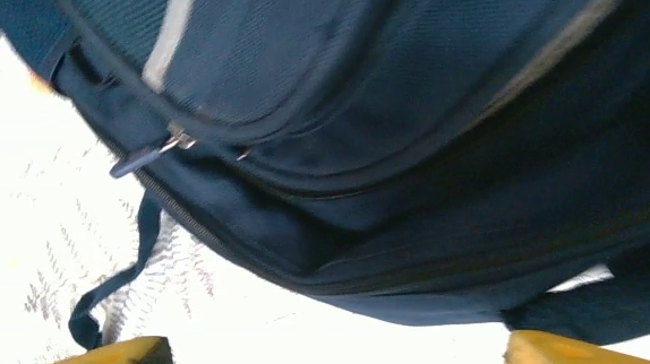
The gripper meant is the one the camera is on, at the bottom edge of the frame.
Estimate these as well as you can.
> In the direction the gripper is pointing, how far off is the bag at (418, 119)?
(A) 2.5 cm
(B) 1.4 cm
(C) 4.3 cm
C
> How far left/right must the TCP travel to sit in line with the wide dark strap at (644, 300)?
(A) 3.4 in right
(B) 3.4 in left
A
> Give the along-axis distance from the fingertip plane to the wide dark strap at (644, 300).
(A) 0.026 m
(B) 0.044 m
A
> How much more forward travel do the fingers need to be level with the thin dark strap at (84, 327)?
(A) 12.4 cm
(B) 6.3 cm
A
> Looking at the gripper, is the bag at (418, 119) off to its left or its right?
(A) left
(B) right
B
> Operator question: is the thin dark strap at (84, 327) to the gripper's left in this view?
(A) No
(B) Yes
B
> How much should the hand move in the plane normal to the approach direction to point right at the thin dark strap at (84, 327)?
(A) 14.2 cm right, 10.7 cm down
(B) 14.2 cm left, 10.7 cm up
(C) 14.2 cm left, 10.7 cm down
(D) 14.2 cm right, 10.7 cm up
C
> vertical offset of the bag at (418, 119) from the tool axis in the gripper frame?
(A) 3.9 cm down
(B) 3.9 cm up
B
